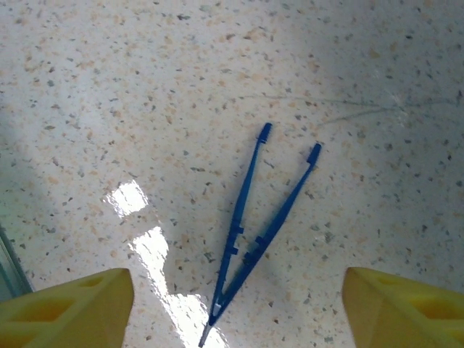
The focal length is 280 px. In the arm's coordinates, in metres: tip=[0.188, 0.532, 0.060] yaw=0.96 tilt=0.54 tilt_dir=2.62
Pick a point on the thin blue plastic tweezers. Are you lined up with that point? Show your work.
Thin blue plastic tweezers: pixel (221, 299)
Where the gripper would land: (241, 256)
Error right in the picture: about -0.010 m
Error up in the picture: about -0.020 m
Picture right, in the arm's axes = (cos(yaw), sin(yaw)) = (cos(0.96), sin(0.96)) = (0.574, 0.819)
Picture up, in the arm's axes = (-sin(yaw), cos(yaw)) = (-0.819, 0.574)
Move = error right * picture right + error up * picture up = -0.010 * (0.574, 0.819) + (-0.020) * (-0.819, 0.574) = (0.011, -0.020) m
New position = tip + move = (0.188, 0.532) + (0.011, -0.020) = (0.199, 0.512) m
Distance to move = sqrt(0.011^2 + (-0.020)^2) = 0.023 m
Lined up (within 0.02 m)? 0.023 >= 0.02, so no
